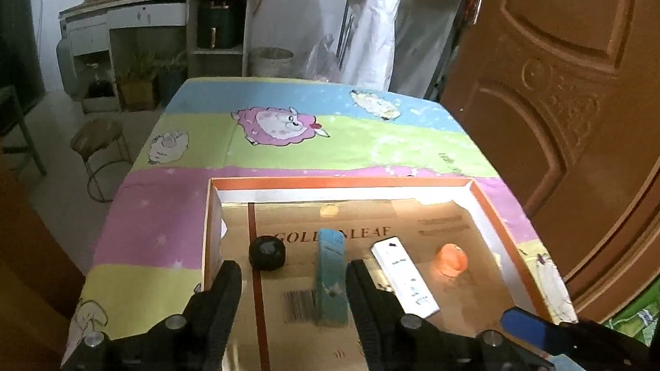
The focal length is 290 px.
If I'm looking through this camera, how far away is the colourful sheep-print cloth?
14.5 inches.
What does the round black lid-like puck measure across?
1.1 inches.
From the camera, how far is the stool seen at <96, 134>?
37.2 inches.
